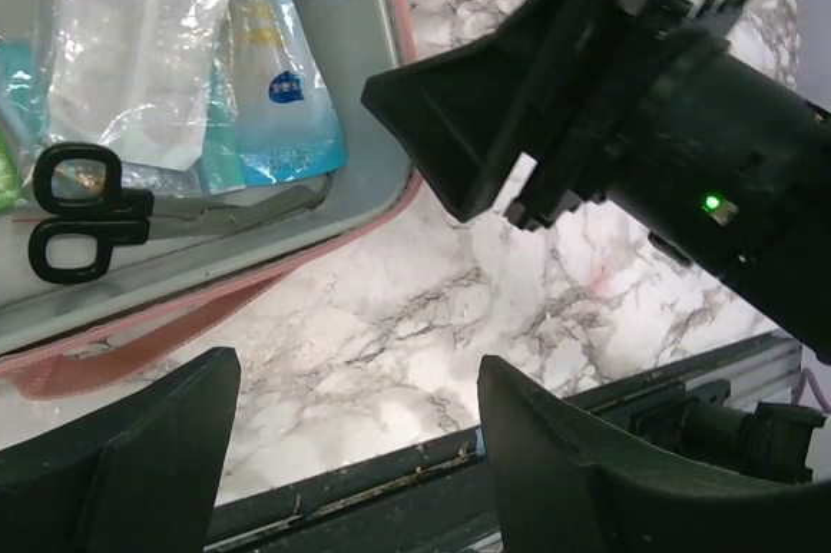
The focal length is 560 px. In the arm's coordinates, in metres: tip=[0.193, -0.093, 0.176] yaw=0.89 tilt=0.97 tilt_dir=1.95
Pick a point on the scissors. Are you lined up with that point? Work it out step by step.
Scissors: at (112, 214)
Going straight down, the gripper lands at: (177, 318)
Error right in the image ~ -0.033 m
Error up in the image ~ 0.048 m
Image right, in the arm's axes = (cos(yaw), sin(yaw)) = (cos(0.89), sin(0.89)) = (0.629, 0.777)
Image up, in the arm's axes = (-sin(yaw), cos(yaw)) = (-0.777, 0.629)
Move = error right * image right + error up * image up = -0.033 * (0.629, 0.777) + 0.048 * (-0.777, 0.629) = (-0.058, 0.005) m
Target = tip + move = (0.193, -0.093) + (-0.058, 0.005) = (0.135, -0.088) m
Length of the move = sqrt((-0.058)**2 + 0.005**2) = 0.058 m
Lined up (within 0.02 m)? 0.058 >= 0.02, so no
